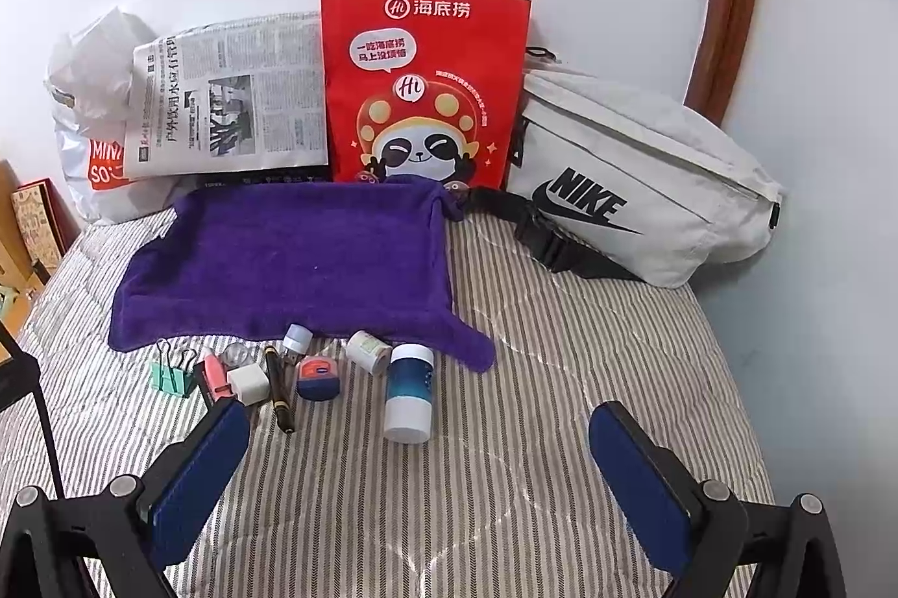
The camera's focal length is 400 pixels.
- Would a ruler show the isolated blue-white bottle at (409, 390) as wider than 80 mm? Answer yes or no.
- No.
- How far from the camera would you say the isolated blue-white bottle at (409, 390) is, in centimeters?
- 29.5 cm.
